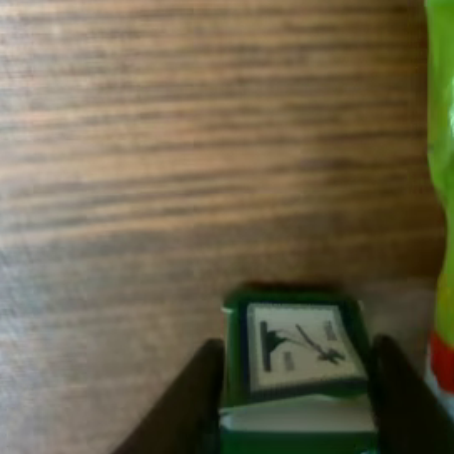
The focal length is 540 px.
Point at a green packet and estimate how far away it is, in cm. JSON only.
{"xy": [294, 414], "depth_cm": 7.4}
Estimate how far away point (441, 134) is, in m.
0.075
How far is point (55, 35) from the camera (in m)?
0.084
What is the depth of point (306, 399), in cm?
7.6
